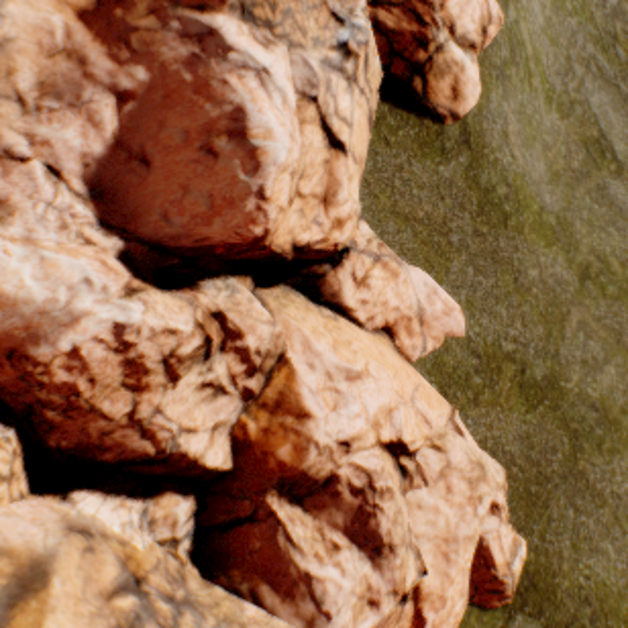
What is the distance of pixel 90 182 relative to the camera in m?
7.61

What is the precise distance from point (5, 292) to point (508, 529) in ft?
28.1

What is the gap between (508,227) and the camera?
12.9 meters

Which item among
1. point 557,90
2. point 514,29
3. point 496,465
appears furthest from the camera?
point 557,90

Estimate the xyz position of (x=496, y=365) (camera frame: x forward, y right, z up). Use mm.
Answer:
(12186, 3507, -969)

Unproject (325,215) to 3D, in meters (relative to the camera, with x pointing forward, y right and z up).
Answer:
(8.79, 0.19, 1.36)

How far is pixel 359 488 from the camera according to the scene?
937 centimetres

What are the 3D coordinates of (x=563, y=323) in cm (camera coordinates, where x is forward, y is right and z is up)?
(1306, 523, -19)

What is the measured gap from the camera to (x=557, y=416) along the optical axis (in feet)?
40.7

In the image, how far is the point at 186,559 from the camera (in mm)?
9083

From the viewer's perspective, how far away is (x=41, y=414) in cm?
729

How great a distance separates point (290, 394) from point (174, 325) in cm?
226

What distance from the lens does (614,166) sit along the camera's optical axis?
49.9 ft

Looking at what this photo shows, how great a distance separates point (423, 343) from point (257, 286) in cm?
367

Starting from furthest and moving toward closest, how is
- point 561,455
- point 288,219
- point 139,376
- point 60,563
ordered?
1. point 561,455
2. point 288,219
3. point 139,376
4. point 60,563

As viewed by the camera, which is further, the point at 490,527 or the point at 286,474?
the point at 490,527

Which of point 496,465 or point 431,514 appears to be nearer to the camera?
point 431,514

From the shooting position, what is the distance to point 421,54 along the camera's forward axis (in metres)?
11.8

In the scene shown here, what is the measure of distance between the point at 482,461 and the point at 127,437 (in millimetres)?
5996

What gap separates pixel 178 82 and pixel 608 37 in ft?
46.0

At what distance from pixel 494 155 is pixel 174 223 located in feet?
25.8

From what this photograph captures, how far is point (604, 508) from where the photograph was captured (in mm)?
12219

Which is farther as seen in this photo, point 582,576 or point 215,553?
point 582,576
